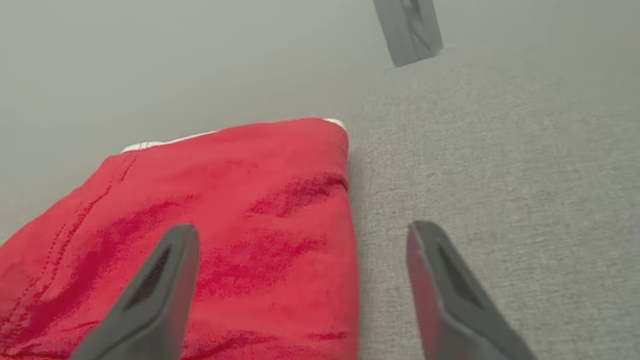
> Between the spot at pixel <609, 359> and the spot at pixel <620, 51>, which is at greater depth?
spot at pixel <620, 51>
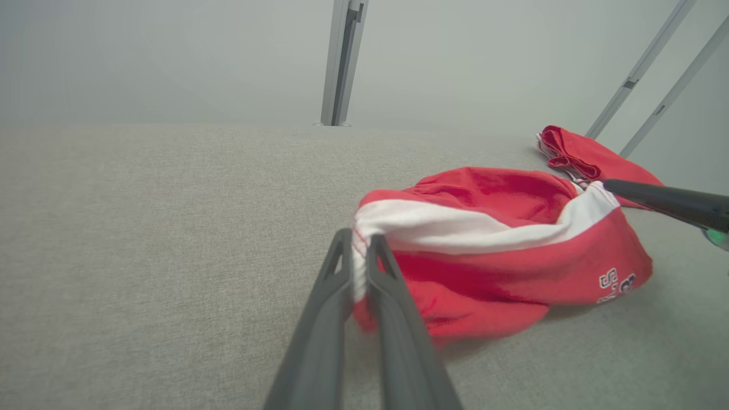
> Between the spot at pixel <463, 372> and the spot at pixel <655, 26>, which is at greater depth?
spot at pixel <655, 26>
